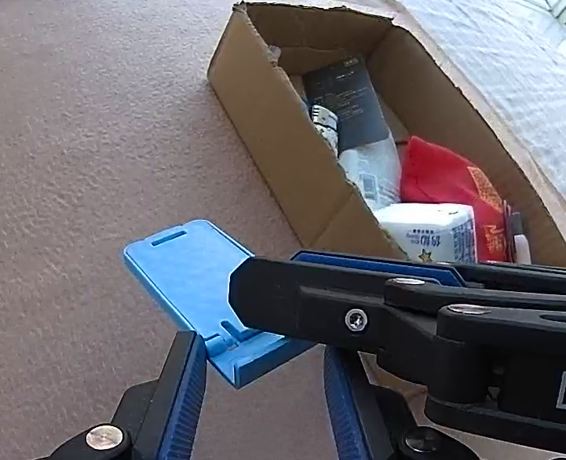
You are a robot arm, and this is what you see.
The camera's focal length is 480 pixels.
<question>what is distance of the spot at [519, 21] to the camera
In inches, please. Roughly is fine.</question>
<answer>37 in</answer>
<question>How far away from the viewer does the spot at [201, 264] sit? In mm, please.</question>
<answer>153 mm</answer>
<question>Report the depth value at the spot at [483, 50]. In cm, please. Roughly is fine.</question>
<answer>65 cm</answer>
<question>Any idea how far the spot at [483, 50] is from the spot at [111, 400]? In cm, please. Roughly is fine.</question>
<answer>69 cm</answer>
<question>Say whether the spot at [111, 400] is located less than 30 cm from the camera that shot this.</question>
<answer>yes</answer>
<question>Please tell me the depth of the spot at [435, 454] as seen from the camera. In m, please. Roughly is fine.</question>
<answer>0.07 m</answer>
